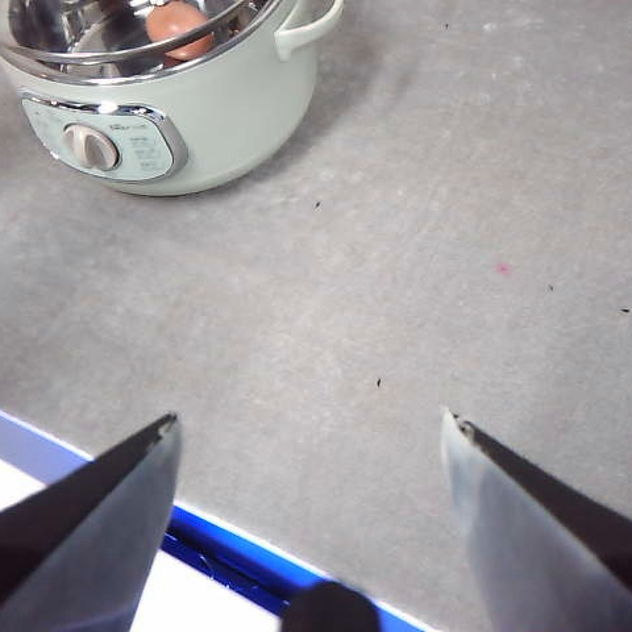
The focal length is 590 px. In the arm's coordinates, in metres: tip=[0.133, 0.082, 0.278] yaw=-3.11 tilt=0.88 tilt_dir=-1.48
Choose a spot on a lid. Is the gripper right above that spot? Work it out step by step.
Lid: at (62, 40)
Where the gripper would land: (347, 564)
Offset right in the picture: about -0.213 m
Offset up in the picture: about 0.361 m
Picture right, in the arm's axes = (cos(yaw), sin(yaw)) = (cos(-3.11), sin(-3.11)) = (-1.000, -0.032)
Picture up, in the arm's axes = (-sin(yaw), cos(yaw)) = (0.032, -1.000)
Move = offset right * picture right + offset up * picture up = -0.213 * (-1.000, -0.032) + 0.361 * (0.032, -1.000) = (0.225, -0.354) m
New position = tip + move = (0.133, 0.082) + (0.225, -0.354) = (0.358, -0.272) m
Distance to move = sqrt(0.225^2 + (-0.354)^2) = 0.419 m
Lined up (within 0.02 m)? 0.419 >= 0.02, so no
